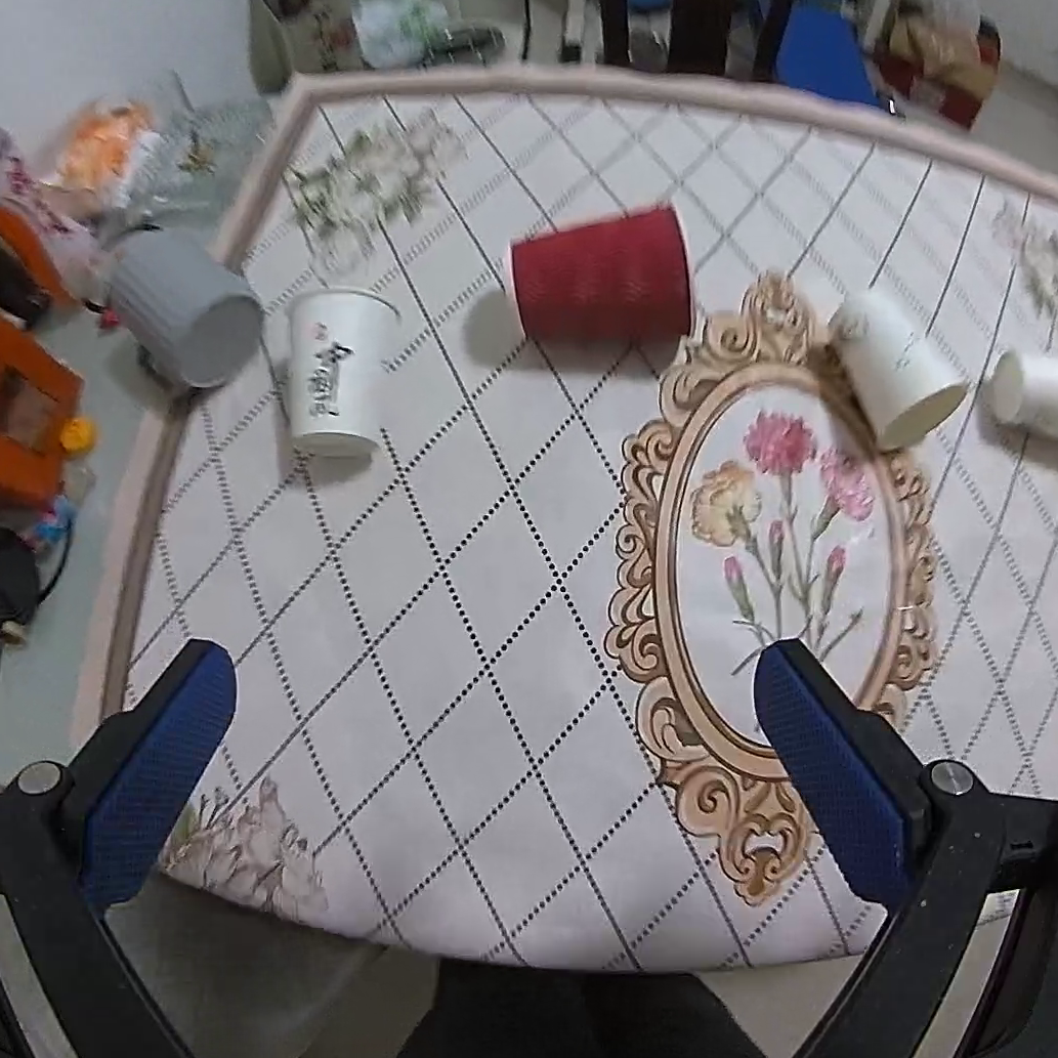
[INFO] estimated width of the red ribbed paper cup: 72 mm
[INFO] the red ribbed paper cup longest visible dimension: 104 mm
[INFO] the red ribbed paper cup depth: 343 mm
